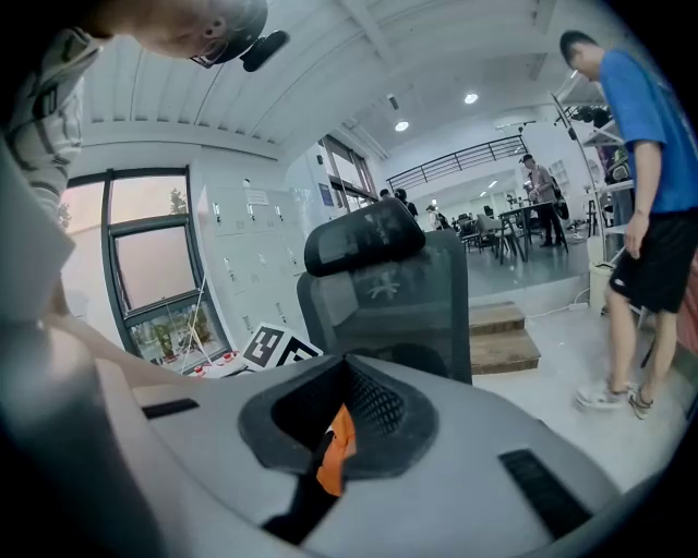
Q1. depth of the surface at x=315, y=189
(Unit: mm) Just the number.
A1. 2676

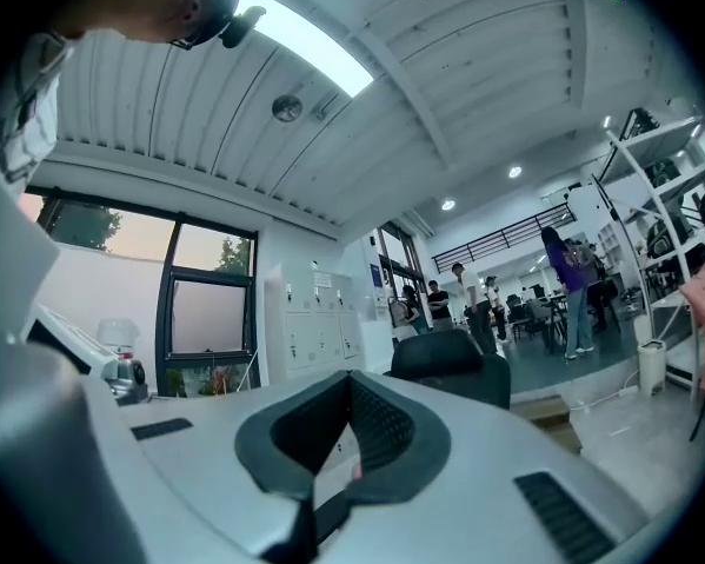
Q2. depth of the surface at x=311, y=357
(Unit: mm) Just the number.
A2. 1404

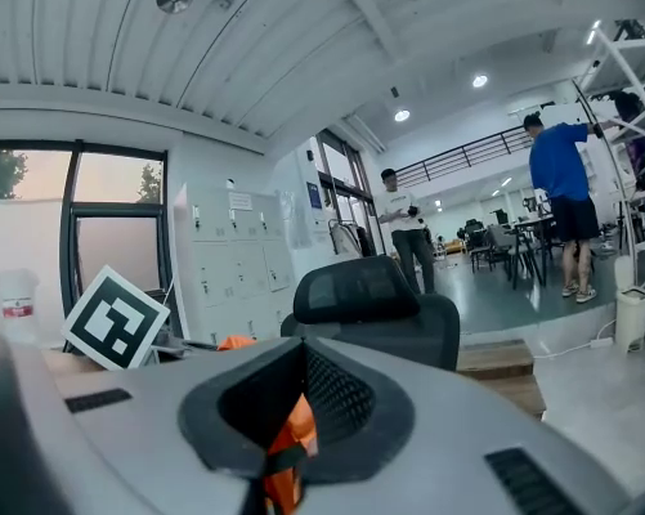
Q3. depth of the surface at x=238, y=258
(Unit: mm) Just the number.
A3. 1417

